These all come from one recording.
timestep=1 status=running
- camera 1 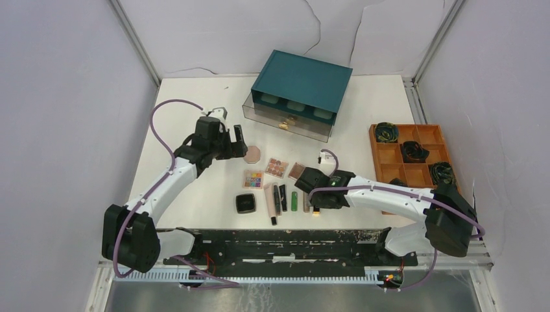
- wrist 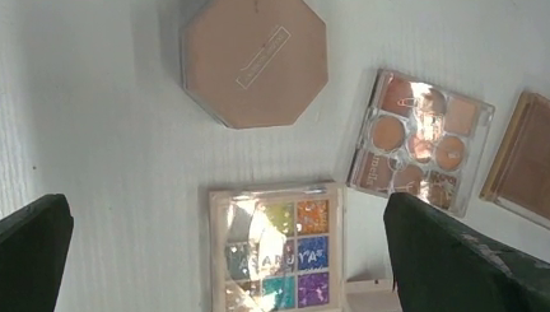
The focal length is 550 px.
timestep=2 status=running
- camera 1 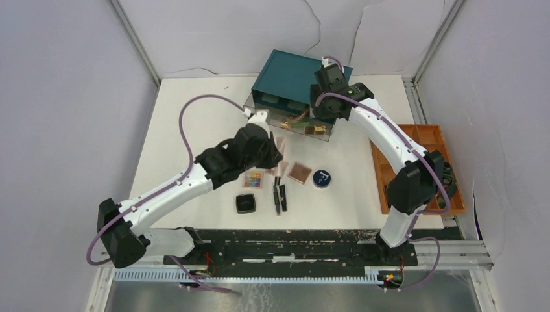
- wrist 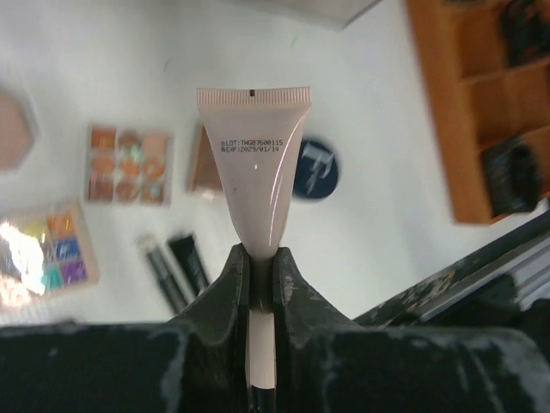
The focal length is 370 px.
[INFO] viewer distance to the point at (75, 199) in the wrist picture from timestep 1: 24.9 centimetres
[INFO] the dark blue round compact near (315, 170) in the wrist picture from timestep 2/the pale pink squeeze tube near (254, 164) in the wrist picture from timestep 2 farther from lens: The dark blue round compact
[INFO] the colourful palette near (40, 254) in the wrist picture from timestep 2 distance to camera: 28.7 centimetres
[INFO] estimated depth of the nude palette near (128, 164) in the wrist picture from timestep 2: 31.5 centimetres
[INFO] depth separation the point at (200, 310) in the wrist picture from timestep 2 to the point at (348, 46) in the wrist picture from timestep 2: 33.7 centimetres
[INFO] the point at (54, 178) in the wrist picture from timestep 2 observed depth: 29.6 centimetres
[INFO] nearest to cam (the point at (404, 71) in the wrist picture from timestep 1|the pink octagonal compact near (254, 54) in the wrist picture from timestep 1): The pink octagonal compact near (254, 54) in the wrist picture from timestep 1
